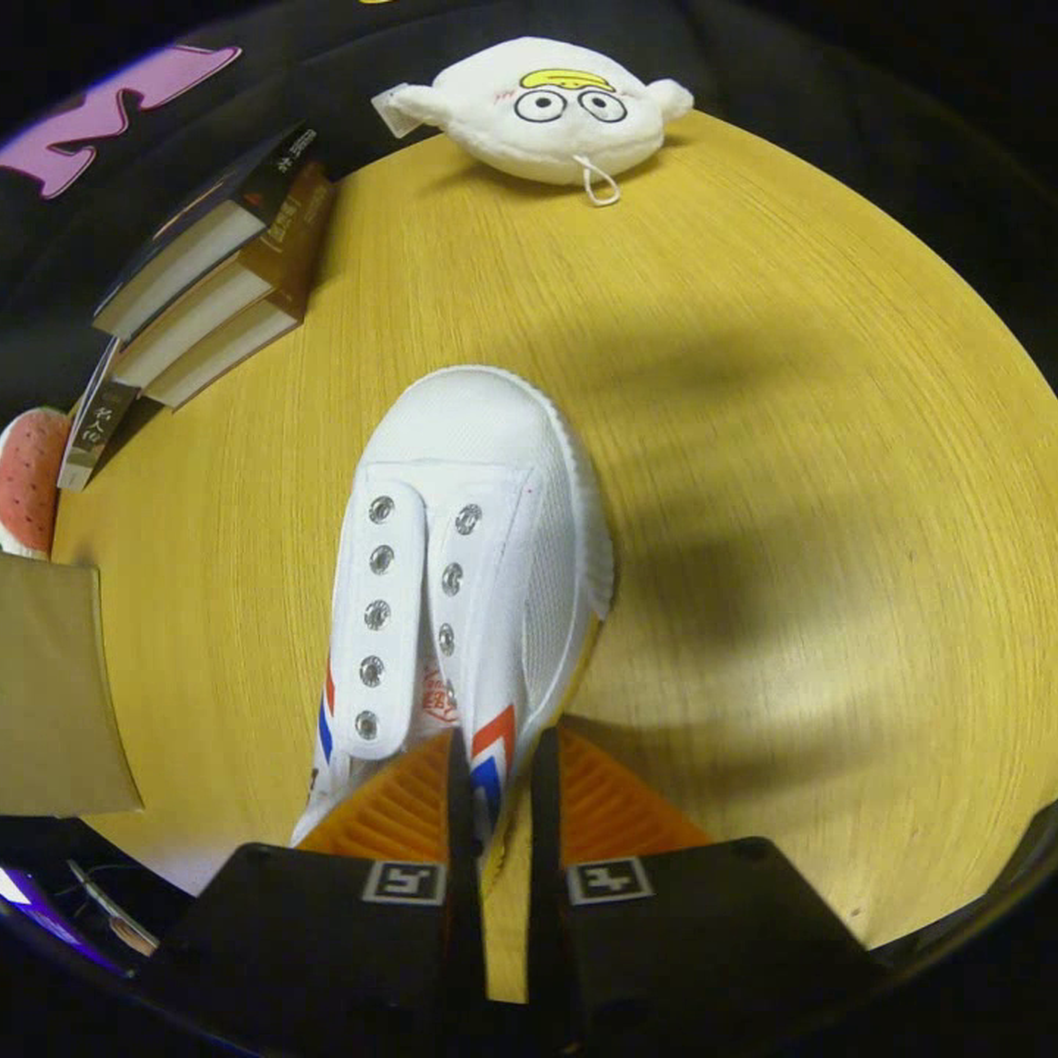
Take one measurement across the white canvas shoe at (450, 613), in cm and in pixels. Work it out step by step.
Physical span ≈ 8.2 cm
Endpoints: (333, 595), (593, 636)
Apparent span = √((593 - 333)² + (636 - 595)²) = 263 px
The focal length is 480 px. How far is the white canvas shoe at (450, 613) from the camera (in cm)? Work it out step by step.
Distance = focal length · physical span / apparent span = 480 · 8.2 / 263 = 15.0 cm
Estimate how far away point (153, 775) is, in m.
0.271
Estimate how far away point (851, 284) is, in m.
0.147
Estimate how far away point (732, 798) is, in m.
0.131
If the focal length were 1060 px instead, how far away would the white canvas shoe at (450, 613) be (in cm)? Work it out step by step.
Distance = focal length · physical span / apparent span = 1060 · 8.2 / 263 = 33.0 cm
